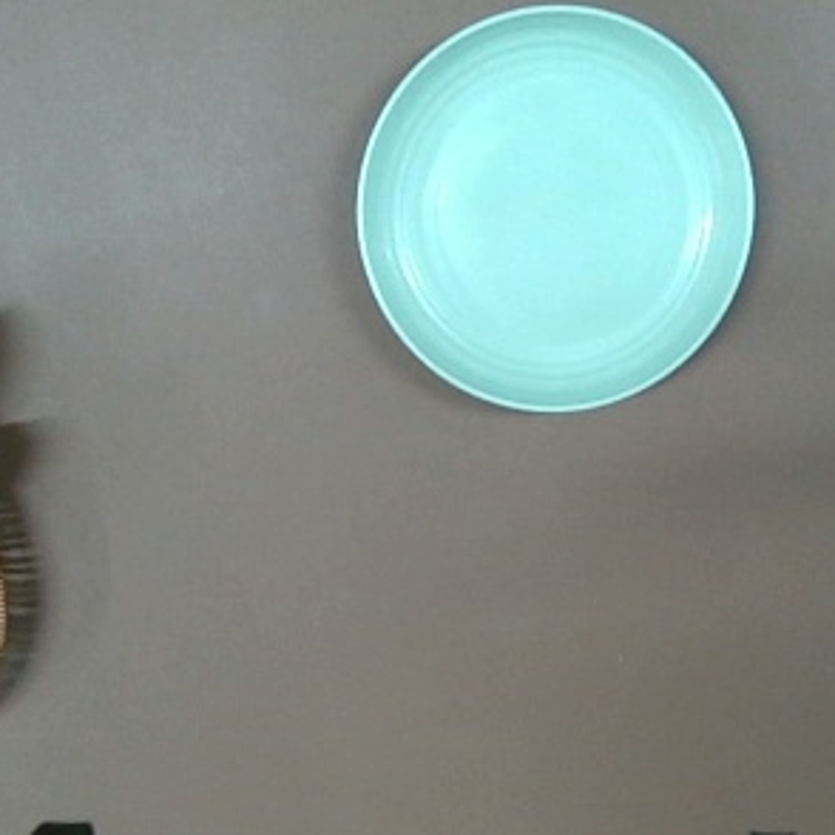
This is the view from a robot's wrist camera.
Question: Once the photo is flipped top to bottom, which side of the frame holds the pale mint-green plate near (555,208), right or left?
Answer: right

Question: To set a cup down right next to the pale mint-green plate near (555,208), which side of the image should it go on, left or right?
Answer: right

